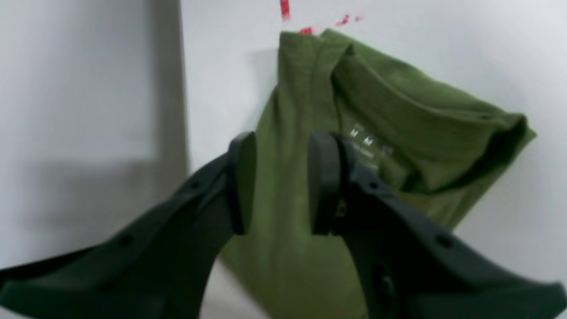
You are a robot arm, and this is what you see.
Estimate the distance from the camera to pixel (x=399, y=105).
It's 19.8 cm away.
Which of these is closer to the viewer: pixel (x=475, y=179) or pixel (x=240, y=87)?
Pixel (x=475, y=179) sits closer.
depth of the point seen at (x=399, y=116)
Depth: 20.0 cm.
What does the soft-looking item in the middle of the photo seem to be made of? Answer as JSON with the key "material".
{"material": "fabric"}
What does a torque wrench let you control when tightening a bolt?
How much turning force is applied
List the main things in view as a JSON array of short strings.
["green cloth", "black gripper fingers", "pale surface with red marks"]
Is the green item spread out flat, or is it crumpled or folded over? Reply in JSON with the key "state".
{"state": "crumpled or folded over"}
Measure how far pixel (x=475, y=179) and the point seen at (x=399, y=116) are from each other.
I'd say 7.5 cm.
